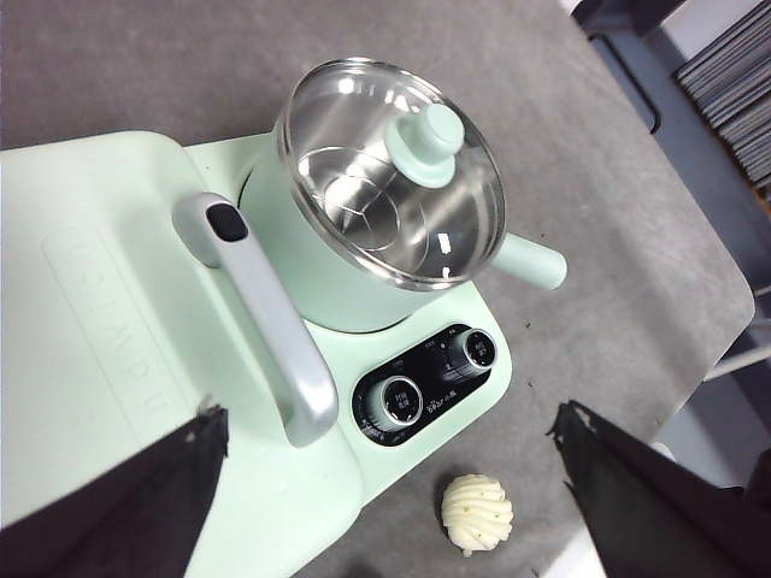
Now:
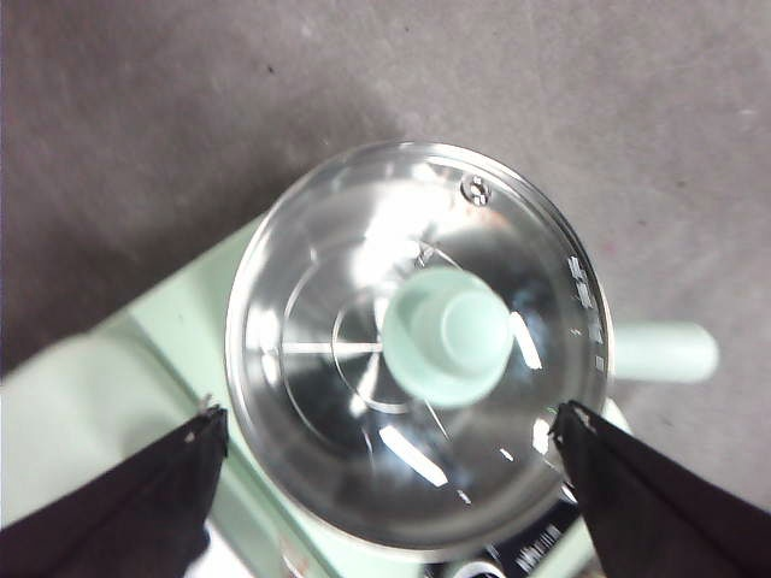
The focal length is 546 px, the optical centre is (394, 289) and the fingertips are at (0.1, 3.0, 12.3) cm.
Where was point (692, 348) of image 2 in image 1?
[551, 260]
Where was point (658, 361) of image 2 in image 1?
[531, 261]
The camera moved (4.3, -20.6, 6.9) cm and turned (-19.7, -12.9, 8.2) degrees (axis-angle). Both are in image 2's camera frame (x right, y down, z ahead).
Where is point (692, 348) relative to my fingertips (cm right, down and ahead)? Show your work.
Same point in image 1: (551, 260)
Lens distortion: small
Corrected for the turn = (551, 260) rotated by (19.7, 12.9, -8.2) degrees = (698, 8)
Shift in y = 8 - 348 = -340 px
Pixels from centre = 8 - 289 = -281 px
Depth = (focal length * move down - pixels from centre * move ahead) / shift = (546 * (-20.6) - (-281) * 6.9) / (-340) = (-11247.6 - (-1938.9)) / (-340) = -9308.7 / (-340) = 27.4 cm
Right of the camera ≈ 14.8 cm
Down from the camera ≈ 2.9 cm
From the fingertips = (right, down, depth) - fingertips = (14.8, 2.9, 27.4) - (0.1, 3.0, 12.3) = (14.7, -0.1, 15.1) cm
Between the fingers? no
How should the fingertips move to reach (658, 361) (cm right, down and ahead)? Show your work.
Same point in image 1: (531, 261)
Lens distortion: small
Corrected for the turn = (531, 261) rotated by (19.7, 12.9, -8.2) degrees = (672, 15)
Shift in y = 15 - 361 = -346 px
Pixels from centre = 15 - 289 = -274 px
Depth = (focal length * move down - pixels from centre * move ahead) / shift = (546 * (-20.6) - (-274) * 6.9) / (-346) = (-11247.6 - (-1890.6)) / (-346) = -9357 / (-346) = 27.0 cm
Right of the camera = (x - centre x) * depth / focal length = (658 - 394) * 27.0 / 546 = 13.1 cm
Down from the camera = (y - centre y) * depth / focal length = (361 - 289) * 27.0 / 546 = 3.6 cm
From the fingertips = (right, down, depth) - fingertips = (13.1, 3.6, 27.0) - (0.1, 3.0, 12.3) = (13.0, 0.6, 14.7) cm
Between the fingers? no
